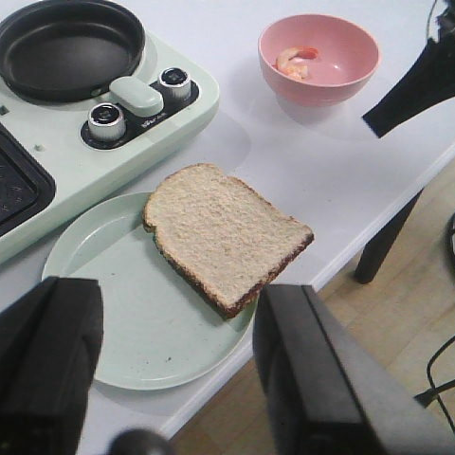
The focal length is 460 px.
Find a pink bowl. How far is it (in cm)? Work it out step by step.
Pixel: (346, 62)
Edges: (260, 60), (378, 60)
Size in the image = 378 - 260 = 118 px
Real size ≈ 13.3 cm
Depth = focal length × real size / size in the image = 460 × 13.3 / 118 = 51.8 cm
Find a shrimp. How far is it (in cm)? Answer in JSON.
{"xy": [298, 70], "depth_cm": 56.7}
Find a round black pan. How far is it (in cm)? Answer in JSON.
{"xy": [58, 49], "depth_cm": 52.9}
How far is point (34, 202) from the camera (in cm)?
39.9
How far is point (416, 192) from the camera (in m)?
0.481
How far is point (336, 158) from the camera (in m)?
0.506
